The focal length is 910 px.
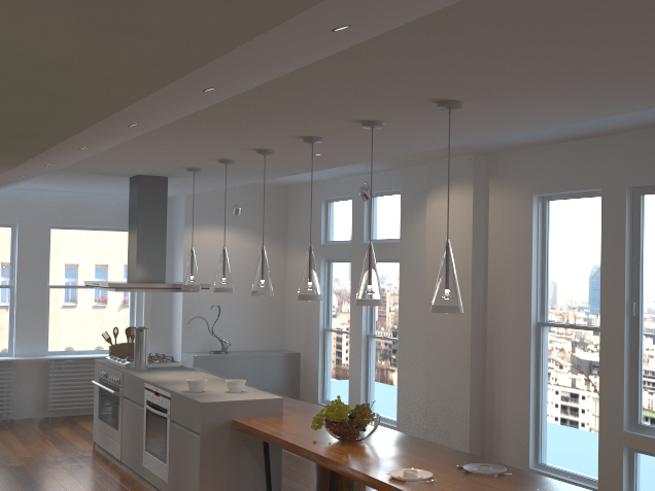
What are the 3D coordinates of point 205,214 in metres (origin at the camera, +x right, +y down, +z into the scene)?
(-1.41, -0.36, 10.63)

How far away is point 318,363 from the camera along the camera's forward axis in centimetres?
1029

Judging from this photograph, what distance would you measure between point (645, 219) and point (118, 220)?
6461 millimetres

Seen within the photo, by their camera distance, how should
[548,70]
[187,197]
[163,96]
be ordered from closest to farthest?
[163,96], [548,70], [187,197]

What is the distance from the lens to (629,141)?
20.4 ft

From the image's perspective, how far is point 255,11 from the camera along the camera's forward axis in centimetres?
191

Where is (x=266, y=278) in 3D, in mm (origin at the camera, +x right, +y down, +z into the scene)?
(-410, 221, 6142)

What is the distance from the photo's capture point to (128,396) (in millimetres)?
7599

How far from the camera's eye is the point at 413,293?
8.59 meters

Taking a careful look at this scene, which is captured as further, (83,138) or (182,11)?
(83,138)

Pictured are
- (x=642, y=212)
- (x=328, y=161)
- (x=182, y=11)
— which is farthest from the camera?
(x=328, y=161)

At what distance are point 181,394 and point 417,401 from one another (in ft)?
9.25

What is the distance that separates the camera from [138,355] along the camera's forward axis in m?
7.76

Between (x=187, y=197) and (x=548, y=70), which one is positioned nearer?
(x=548, y=70)

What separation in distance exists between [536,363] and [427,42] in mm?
4439

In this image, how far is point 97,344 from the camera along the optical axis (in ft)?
35.1

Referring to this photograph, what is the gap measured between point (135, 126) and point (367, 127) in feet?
4.04

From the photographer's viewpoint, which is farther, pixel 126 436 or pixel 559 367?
pixel 126 436

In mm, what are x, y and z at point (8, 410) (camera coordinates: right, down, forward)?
(-3479, 1800, 10070)

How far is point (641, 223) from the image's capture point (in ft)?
20.3

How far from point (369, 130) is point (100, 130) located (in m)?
1.74

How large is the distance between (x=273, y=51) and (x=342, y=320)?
759cm

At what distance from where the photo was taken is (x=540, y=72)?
11.8ft
